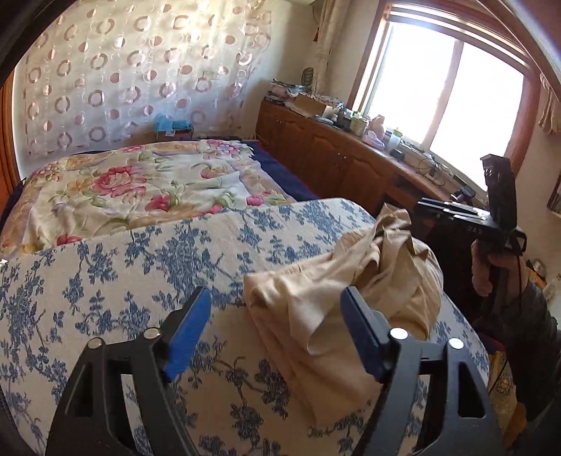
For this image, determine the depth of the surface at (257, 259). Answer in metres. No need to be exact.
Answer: Depth: 0.25 m.
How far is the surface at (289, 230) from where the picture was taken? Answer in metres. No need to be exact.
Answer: It's 0.31 m away.
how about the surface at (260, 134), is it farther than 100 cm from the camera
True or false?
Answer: true
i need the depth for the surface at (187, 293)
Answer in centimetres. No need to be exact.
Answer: 19 cm or so.
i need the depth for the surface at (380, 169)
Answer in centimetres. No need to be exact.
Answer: About 119 cm.
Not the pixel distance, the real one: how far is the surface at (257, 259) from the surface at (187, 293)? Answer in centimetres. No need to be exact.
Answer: Straight line: 9 cm.
